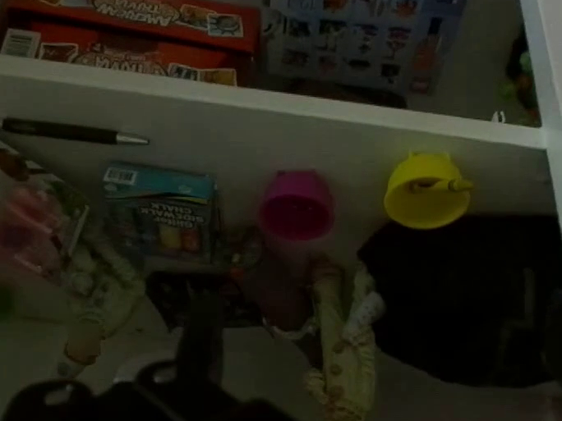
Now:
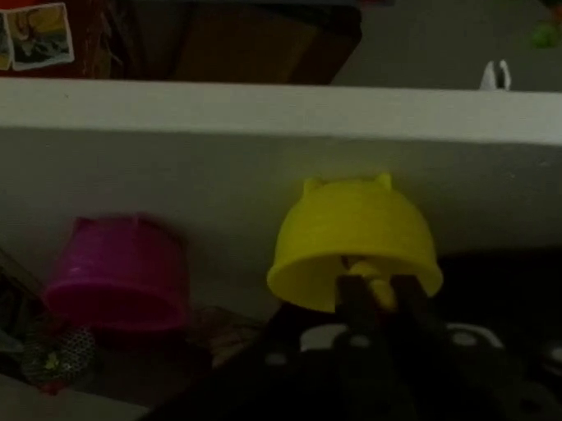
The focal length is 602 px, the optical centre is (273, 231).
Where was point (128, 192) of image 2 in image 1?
[313, 155]
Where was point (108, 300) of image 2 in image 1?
[291, 212]
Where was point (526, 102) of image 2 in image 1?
[511, 128]
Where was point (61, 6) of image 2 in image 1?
[233, 70]
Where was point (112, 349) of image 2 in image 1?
[266, 259]
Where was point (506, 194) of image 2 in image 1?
[500, 175]
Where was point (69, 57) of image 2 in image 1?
hidden
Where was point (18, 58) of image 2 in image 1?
hidden
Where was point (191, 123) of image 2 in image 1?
[360, 119]
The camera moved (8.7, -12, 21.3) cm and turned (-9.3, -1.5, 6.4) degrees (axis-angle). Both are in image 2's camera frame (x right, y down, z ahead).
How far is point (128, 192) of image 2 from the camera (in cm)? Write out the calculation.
Same point in image 1: (313, 155)
Lens distortion: small
Corrected for the turn = (313, 155) rotated by (9.3, 1.5, -6.4) degrees = (316, 48)
Parallax in x = 316 - 128 = 188 px
Pixels from centre = 316 - 273 = 43 px
Depth = (focal length * move right - pixels from centre * move ahead) / parallax = (602 * 8.7 - 43 * 21.3) / 188 = (5237.4 - 915.9) / 188 = 4321.5 / 188 = 23.0 cm
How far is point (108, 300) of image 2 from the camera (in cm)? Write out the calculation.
Same point in image 1: (291, 212)
Lens distortion: small
Corrected for the turn = (291, 212) rotated by (9.3, 1.5, -6.4) degrees = (299, 110)
Parallax in x = 299 - 108 = 191 px
Pixels from centre = 299 - 273 = 26 px
Depth = (focal length * move right - pixels from centre * move ahead) / parallax = (602 * 8.7 - 26 * 21.3) / 191 = (5237.4 - 553.8) / 191 = 4683.6 / 191 = 24.5 cm
